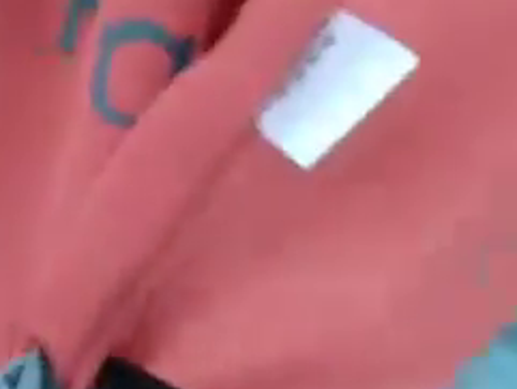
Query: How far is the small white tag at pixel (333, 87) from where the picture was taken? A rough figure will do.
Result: 0.14 metres.
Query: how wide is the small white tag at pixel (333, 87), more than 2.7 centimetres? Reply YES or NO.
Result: NO.
